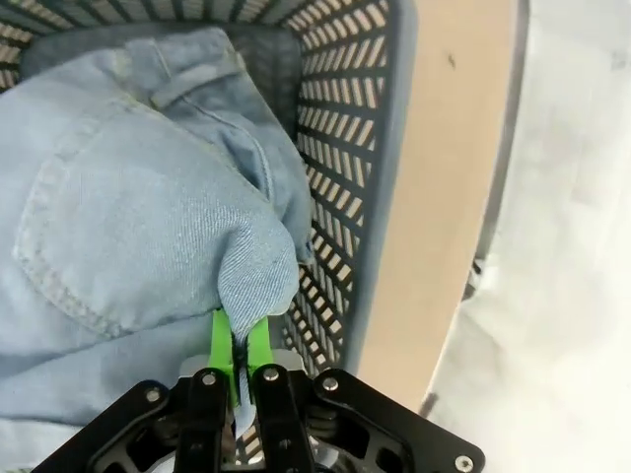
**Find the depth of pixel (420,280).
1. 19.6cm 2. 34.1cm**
2

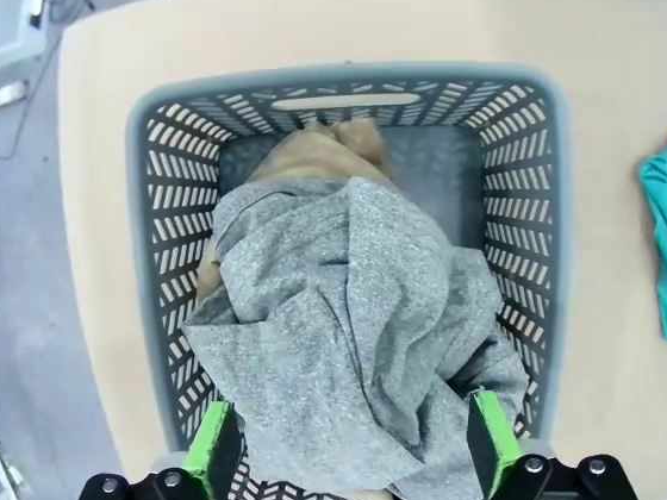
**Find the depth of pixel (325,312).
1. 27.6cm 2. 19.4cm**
2

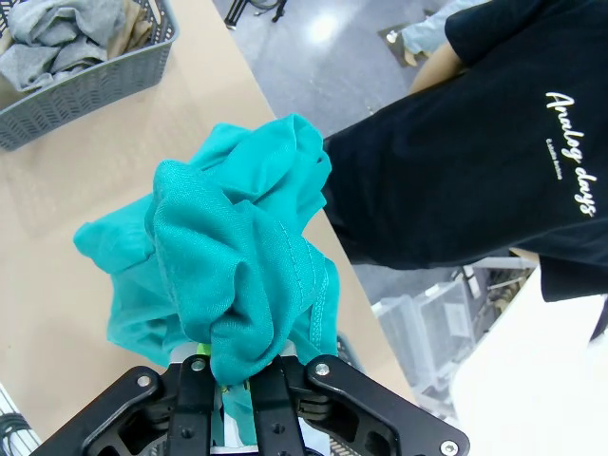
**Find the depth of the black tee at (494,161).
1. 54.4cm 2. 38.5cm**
2

